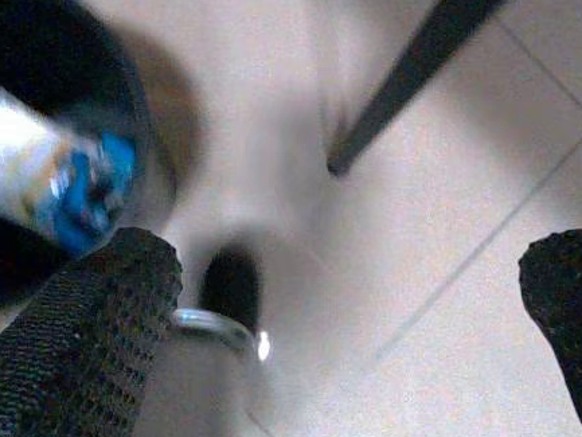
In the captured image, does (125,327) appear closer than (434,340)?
Yes

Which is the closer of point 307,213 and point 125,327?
point 125,327

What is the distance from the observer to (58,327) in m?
0.070

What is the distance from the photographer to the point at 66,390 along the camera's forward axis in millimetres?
66

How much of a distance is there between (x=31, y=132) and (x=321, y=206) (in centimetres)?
30.5

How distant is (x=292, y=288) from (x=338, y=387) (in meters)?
0.122

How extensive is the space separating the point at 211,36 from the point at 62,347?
0.600 meters

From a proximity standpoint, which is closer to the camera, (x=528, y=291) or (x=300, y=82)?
(x=528, y=291)

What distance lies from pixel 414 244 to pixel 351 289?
0.090m

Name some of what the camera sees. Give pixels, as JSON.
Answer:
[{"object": "dark table leg", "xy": [452, 35]}]

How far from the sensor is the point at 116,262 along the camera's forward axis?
0.085 metres

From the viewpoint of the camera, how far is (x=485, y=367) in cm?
62.6

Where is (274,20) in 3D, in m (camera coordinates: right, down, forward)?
(-0.019, -0.228, 0.622)

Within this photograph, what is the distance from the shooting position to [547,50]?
0.634 m

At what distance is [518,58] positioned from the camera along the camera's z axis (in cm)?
63.1

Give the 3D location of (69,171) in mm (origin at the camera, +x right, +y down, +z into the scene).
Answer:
(-221, -47, 551)

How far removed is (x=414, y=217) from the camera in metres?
0.624

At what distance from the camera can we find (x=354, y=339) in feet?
2.020
